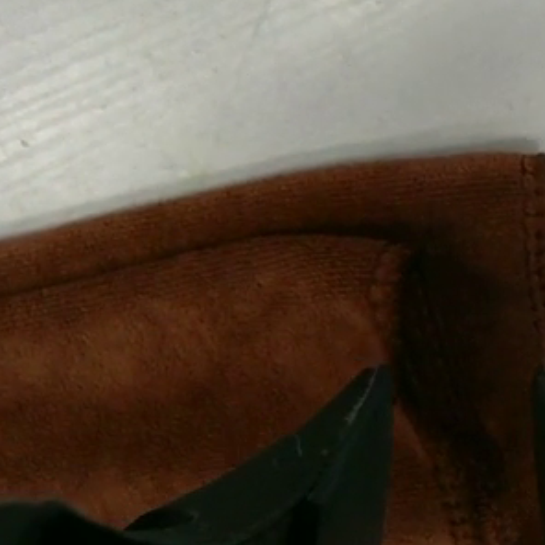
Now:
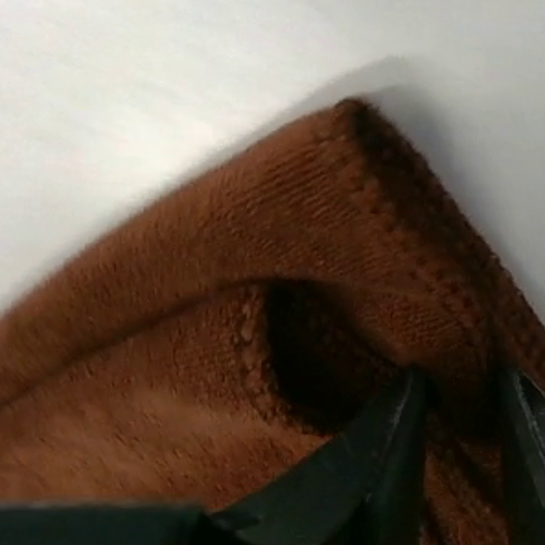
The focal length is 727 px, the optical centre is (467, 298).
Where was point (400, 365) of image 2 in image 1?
moved
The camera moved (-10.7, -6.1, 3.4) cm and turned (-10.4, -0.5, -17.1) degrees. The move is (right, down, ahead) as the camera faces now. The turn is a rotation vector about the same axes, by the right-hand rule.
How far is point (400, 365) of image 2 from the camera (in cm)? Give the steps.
Same point in image 1: it moved, so can't triangulate
Depth by eye ≈ 14.5 cm
